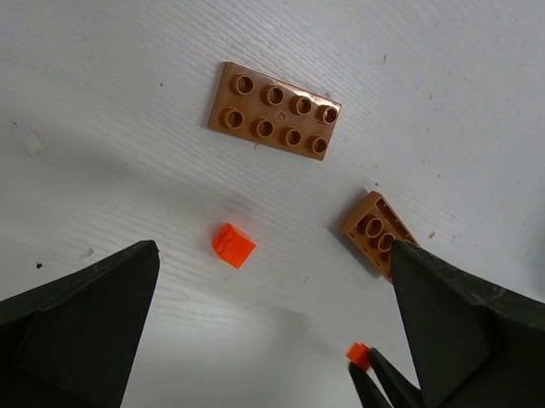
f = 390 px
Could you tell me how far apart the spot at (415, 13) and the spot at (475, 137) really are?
Approximately 99 mm.

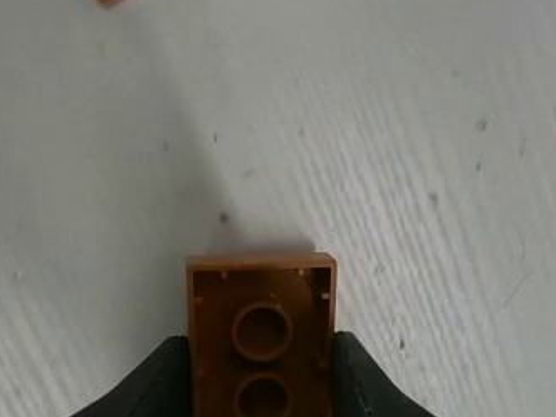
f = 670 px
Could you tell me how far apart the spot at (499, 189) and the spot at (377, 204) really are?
Approximately 30 mm.

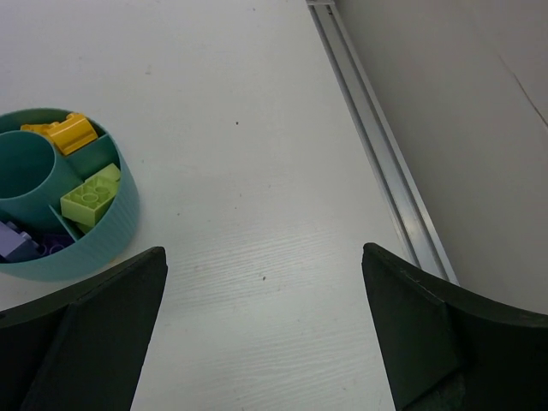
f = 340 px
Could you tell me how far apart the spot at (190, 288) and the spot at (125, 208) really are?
Approximately 107 mm.

